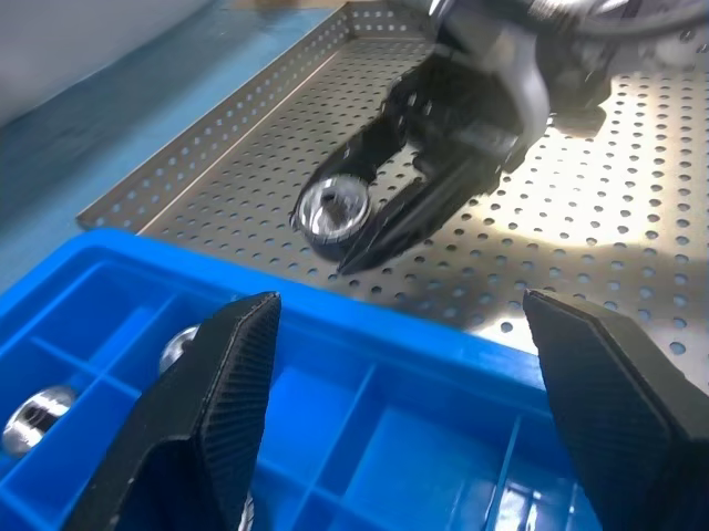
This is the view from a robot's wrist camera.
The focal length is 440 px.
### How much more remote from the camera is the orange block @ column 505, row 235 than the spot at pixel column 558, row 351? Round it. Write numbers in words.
not in this picture

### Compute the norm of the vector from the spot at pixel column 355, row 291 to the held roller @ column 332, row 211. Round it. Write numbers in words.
seven centimetres

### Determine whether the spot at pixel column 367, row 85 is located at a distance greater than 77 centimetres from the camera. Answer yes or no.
no

